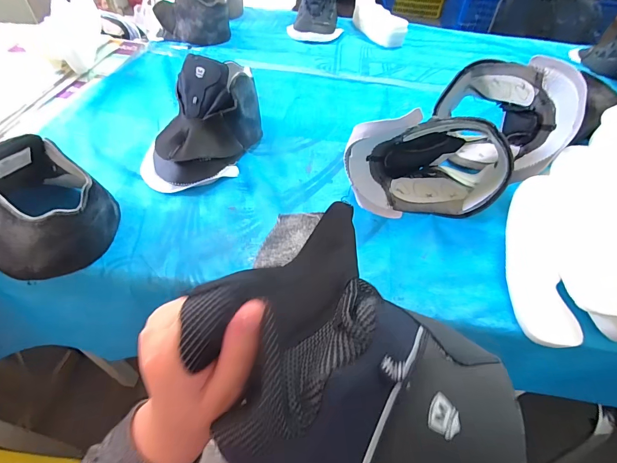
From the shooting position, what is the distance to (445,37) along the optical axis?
45.79 inches

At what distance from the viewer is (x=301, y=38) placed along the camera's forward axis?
114.0 centimetres

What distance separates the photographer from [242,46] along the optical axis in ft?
3.529

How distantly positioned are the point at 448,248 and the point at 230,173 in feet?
1.408

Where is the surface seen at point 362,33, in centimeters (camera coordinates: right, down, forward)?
(19.1, -70.0, 118.7)

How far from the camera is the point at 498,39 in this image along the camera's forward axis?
117.1cm

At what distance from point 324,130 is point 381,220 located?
30.0 centimetres

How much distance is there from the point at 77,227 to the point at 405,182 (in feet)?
1.764

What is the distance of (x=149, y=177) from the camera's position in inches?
25.98

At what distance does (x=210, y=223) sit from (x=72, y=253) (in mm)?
200

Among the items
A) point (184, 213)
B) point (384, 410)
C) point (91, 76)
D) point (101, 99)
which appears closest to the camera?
point (384, 410)

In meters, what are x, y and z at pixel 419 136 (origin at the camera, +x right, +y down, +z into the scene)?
(0.195, -0.166, 0.587)

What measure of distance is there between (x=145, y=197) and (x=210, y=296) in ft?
1.700

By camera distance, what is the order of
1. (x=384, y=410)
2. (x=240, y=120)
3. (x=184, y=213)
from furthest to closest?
(x=240, y=120)
(x=184, y=213)
(x=384, y=410)

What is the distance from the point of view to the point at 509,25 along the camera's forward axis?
1689 millimetres

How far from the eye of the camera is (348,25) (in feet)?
4.170

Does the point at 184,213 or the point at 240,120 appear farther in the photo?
the point at 240,120

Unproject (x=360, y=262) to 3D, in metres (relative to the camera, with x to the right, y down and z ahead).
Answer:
(0.086, 0.051, 0.555)

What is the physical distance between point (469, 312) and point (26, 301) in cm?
76.0

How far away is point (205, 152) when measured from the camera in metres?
0.643

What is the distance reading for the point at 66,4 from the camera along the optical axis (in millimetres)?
980

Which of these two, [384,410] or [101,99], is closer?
[384,410]

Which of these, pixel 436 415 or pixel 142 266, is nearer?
pixel 436 415
